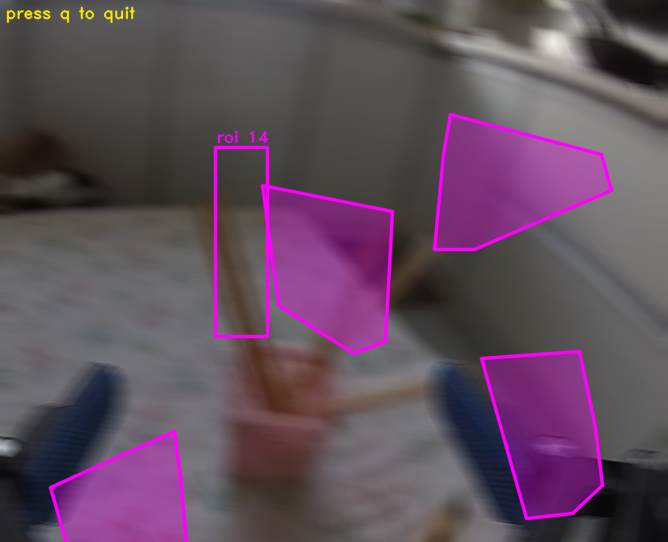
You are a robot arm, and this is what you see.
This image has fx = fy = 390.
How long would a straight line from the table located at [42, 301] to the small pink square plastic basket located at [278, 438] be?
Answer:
327mm
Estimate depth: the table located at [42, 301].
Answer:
353mm
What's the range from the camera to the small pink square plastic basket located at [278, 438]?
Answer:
242mm
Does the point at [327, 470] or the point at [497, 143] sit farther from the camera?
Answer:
The point at [497, 143]
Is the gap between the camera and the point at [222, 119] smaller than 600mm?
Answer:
No
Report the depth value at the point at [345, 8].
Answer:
843mm
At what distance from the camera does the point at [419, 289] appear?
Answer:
1177mm
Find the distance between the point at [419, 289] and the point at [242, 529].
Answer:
1004mm
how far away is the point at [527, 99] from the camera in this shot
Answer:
780mm
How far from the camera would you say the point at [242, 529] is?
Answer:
237mm
